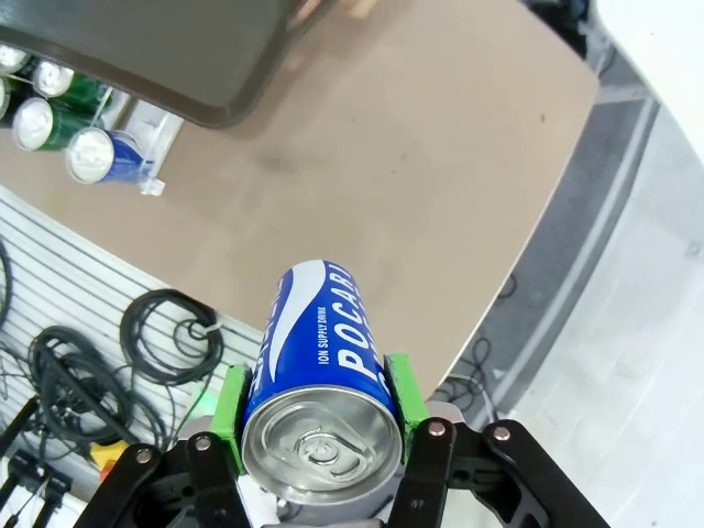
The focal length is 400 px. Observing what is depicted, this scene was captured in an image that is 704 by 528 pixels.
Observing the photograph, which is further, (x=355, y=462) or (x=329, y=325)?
(x=329, y=325)

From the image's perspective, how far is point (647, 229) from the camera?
4.607 ft

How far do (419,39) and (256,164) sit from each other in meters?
0.268

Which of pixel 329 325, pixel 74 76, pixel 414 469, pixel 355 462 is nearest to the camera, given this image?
pixel 414 469

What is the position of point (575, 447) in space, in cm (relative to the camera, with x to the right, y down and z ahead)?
(88.5, 68.6, 130.3)

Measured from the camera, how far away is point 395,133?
1.565 feet

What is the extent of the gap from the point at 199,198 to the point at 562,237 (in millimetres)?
1612

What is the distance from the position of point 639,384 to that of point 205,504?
1.574 meters

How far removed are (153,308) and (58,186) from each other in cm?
26.2

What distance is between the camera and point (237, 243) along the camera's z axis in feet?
1.553

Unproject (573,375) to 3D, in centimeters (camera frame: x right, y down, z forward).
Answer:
(95.0, 43.6, 149.3)

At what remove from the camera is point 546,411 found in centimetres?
154.5

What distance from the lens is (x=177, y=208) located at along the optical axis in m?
0.448

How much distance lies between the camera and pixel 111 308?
595 mm

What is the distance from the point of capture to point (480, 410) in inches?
68.68

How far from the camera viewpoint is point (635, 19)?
51.4cm

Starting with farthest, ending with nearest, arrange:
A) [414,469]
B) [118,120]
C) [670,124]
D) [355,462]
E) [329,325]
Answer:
[670,124]
[118,120]
[329,325]
[355,462]
[414,469]

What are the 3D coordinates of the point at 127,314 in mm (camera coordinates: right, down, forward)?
(-381, 67, 594)

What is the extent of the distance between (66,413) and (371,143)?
723 mm

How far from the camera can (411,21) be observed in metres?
0.443

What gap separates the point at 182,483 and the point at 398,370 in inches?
2.97

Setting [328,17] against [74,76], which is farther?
[328,17]

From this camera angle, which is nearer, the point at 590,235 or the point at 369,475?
the point at 369,475
